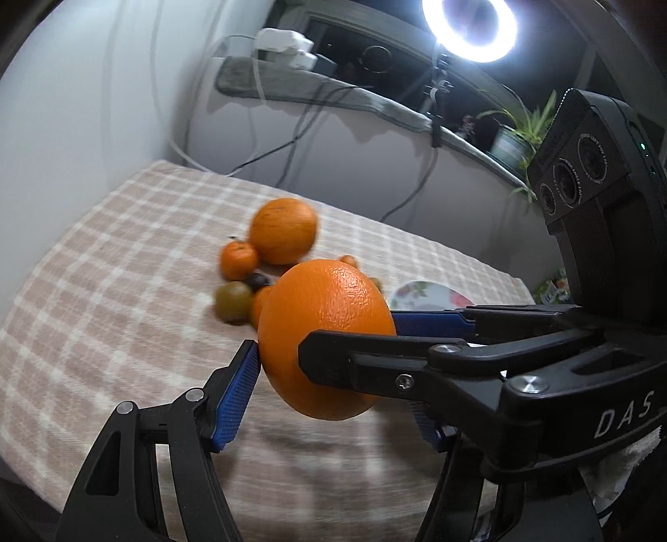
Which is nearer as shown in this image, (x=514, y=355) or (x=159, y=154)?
(x=514, y=355)

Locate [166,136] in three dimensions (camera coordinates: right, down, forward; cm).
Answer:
(-30.1, -26.2, 35.4)

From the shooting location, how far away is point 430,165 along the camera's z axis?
19.15 inches

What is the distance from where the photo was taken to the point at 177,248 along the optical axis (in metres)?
0.226

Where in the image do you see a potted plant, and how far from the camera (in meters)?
(511, 136), 0.467 meters

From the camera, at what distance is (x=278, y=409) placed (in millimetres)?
157

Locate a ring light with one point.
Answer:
(470, 24)

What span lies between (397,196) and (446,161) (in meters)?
0.141

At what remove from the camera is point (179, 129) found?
38.8cm

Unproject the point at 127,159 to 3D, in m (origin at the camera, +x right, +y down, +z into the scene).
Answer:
(-0.297, -0.174, 0.260)

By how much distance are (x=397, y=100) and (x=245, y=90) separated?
337 millimetres

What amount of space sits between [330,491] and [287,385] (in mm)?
101

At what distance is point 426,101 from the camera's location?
425 mm

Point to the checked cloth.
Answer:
(103, 293)

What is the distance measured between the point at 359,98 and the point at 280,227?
34.3cm

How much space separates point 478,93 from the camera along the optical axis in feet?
2.813

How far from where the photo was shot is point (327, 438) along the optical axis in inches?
5.97

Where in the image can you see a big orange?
[325, 299]

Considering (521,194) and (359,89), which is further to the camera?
(521,194)

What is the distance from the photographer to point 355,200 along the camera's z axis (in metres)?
0.553

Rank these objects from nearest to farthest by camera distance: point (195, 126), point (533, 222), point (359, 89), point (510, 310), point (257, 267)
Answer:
point (510, 310) → point (257, 267) → point (359, 89) → point (195, 126) → point (533, 222)
